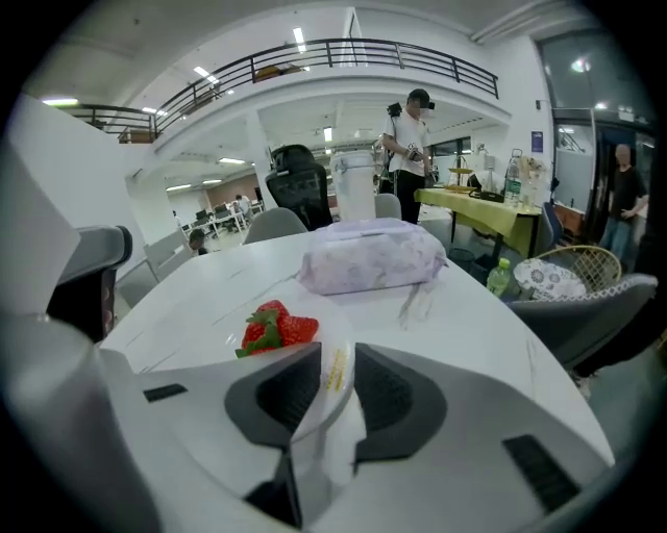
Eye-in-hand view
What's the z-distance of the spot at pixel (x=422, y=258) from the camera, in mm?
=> Estimated at 170 millimetres.
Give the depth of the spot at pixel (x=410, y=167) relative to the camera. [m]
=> The camera is 1.376 metres from the spot at pixel (x=410, y=167).
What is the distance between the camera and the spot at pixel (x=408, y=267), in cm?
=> That's 17.5 centimetres.
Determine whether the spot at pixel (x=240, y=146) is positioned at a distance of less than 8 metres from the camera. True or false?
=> True.
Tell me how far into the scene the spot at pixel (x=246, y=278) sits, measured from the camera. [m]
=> Roughly 0.271 metres from the viewpoint.
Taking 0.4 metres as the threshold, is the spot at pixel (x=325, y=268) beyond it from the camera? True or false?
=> False.
